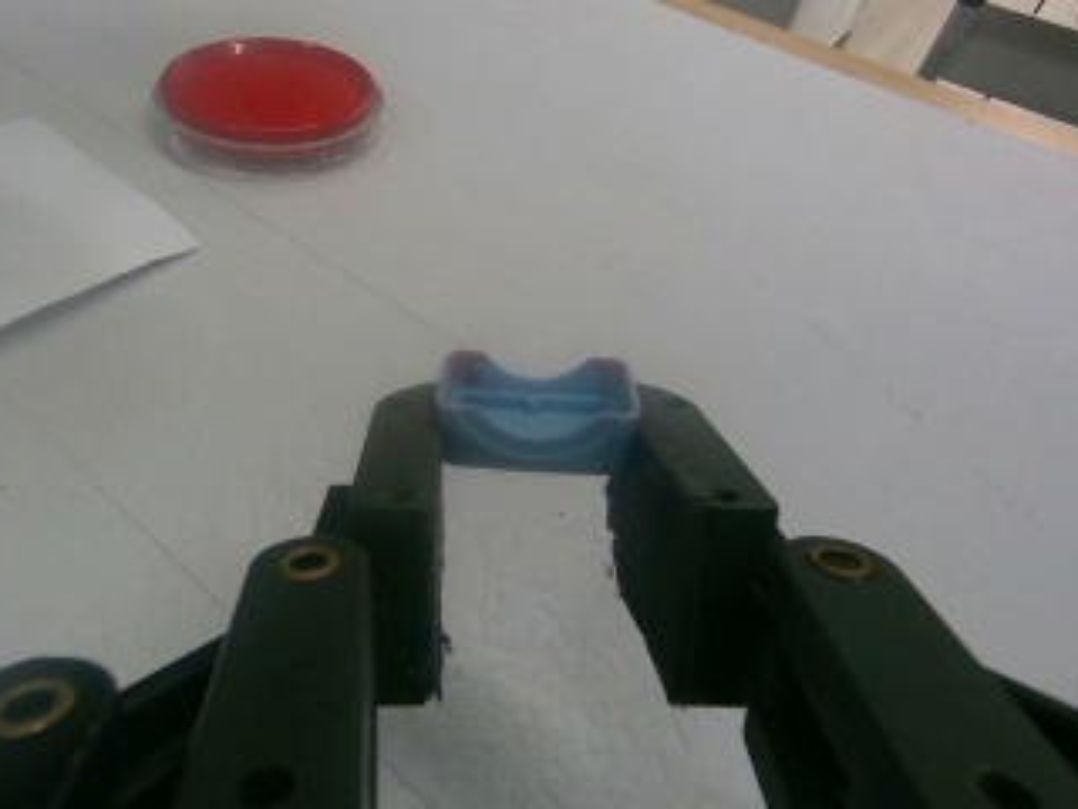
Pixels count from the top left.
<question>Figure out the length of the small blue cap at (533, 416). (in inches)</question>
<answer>Around 0.9in.</answer>
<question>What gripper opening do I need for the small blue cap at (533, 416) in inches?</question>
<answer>Around 0.4in.</answer>
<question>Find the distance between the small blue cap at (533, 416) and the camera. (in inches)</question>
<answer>Around 3.2in.</answer>
